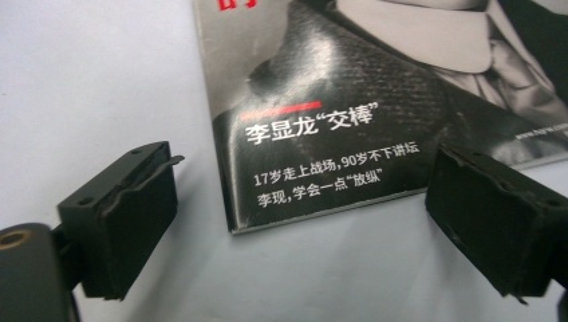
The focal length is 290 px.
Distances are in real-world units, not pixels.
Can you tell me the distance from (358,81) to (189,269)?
0.094 m

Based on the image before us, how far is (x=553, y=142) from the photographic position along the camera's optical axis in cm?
10.9

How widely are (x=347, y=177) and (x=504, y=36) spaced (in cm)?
9.8

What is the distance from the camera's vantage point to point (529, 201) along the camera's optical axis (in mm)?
59

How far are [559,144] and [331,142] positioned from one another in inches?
3.39

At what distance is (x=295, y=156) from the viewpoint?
0.106m

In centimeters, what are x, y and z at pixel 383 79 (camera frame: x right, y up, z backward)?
(4.1, 3.3, -11.8)

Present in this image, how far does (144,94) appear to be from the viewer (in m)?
0.117

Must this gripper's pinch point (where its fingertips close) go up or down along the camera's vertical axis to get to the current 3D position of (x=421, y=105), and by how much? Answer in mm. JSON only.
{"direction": "up", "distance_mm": 24}

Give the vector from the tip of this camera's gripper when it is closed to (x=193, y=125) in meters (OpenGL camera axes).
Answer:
(-0.045, 0.016, -0.001)

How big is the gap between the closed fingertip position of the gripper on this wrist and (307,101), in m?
0.025

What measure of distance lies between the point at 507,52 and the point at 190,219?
145mm

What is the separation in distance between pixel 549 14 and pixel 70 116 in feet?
0.689

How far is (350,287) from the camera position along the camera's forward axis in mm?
92

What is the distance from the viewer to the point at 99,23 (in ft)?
0.426

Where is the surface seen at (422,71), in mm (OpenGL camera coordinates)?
(57, 37, -120)

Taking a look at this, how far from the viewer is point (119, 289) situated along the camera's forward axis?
64mm

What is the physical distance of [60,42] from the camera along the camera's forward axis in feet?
0.413

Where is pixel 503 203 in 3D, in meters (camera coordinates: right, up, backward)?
(0.049, -0.009, -0.064)

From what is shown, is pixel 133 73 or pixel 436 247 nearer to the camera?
pixel 436 247

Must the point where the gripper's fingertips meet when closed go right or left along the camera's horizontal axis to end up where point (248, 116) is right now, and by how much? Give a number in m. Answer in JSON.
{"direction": "left", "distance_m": 0.023}

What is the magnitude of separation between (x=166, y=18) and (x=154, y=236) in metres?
0.102

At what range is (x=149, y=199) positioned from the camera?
7.6cm

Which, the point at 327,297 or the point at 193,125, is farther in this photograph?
the point at 193,125

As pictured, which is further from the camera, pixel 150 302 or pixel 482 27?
pixel 482 27
